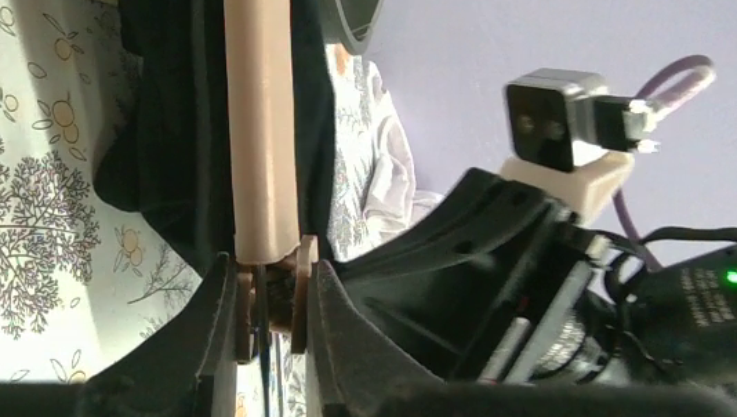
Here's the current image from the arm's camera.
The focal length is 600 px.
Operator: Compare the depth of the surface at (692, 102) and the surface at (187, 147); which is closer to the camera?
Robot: The surface at (187, 147).
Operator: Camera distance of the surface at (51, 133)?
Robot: 192 millimetres.
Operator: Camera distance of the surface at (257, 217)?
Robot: 127 millimetres.
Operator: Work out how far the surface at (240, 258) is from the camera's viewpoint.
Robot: 129 millimetres.
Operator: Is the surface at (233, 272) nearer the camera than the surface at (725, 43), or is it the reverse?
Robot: The surface at (233, 272).
